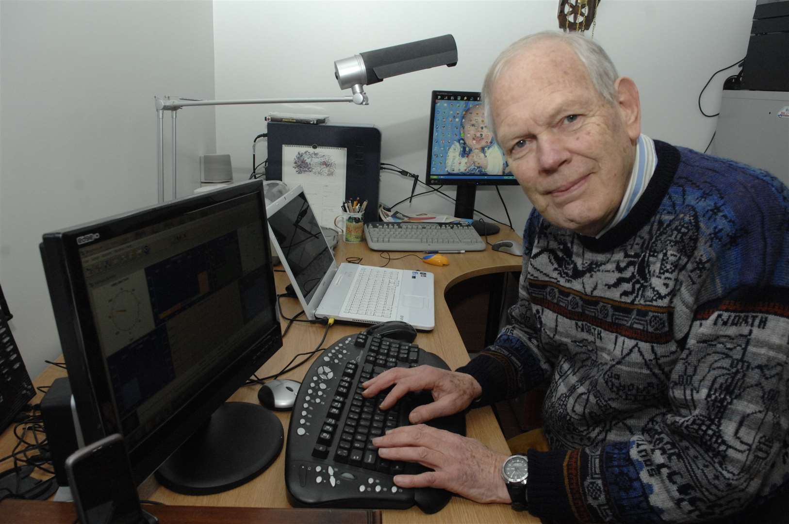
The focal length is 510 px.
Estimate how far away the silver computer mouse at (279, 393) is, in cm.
87.8
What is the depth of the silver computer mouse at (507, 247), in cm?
183.8
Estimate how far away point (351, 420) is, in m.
0.73
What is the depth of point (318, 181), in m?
1.91
